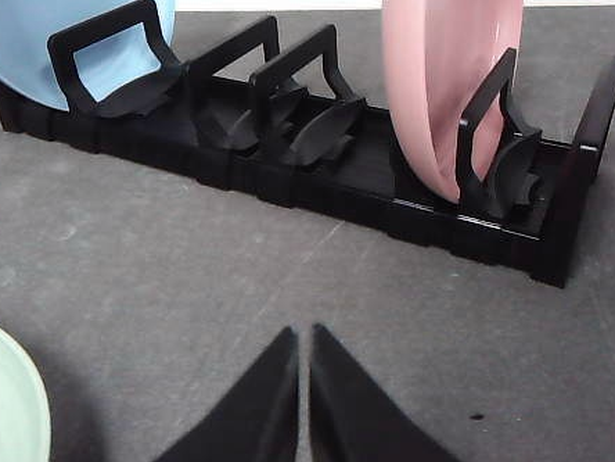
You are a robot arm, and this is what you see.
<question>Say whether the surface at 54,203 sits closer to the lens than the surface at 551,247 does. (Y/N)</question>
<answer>N</answer>
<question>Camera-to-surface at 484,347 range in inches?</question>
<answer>11.1 inches</answer>
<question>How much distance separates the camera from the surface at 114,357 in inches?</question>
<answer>11.1 inches</answer>
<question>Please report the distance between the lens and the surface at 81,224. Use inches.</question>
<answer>14.4 inches</answer>
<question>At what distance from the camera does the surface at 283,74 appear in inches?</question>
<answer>14.6 inches</answer>
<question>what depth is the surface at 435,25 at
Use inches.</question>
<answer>13.4 inches</answer>
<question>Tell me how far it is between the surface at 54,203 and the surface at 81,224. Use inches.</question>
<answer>1.2 inches</answer>
